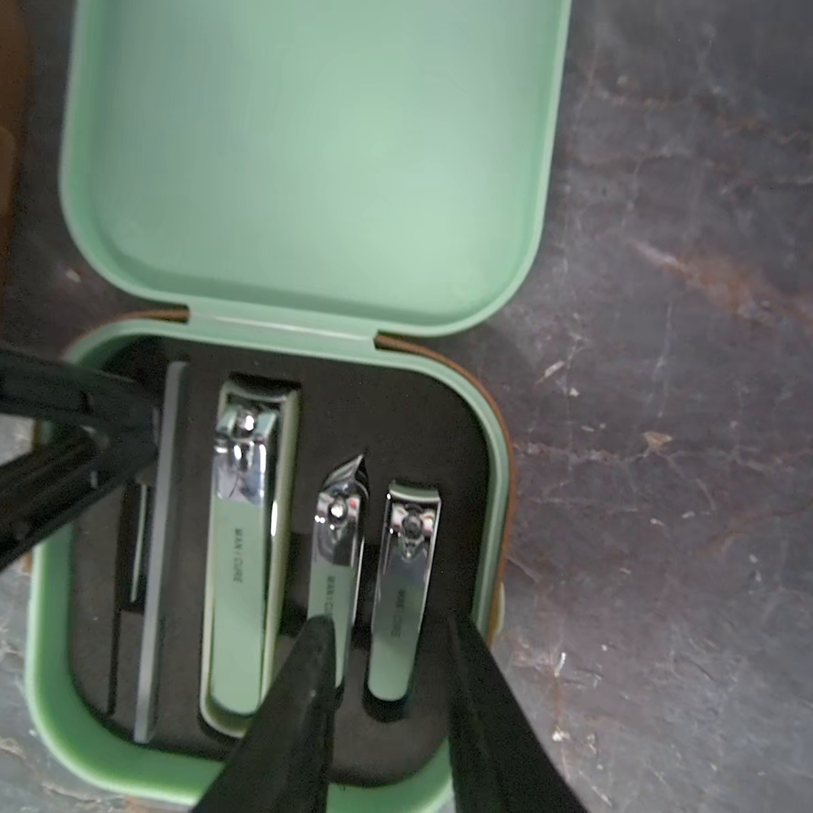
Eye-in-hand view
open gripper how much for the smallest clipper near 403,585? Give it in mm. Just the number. 14
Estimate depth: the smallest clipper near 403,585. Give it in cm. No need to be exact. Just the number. 12
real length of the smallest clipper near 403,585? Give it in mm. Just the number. 56
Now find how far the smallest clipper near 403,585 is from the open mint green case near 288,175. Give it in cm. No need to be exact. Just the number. 10
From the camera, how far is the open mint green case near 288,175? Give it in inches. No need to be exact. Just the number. 5
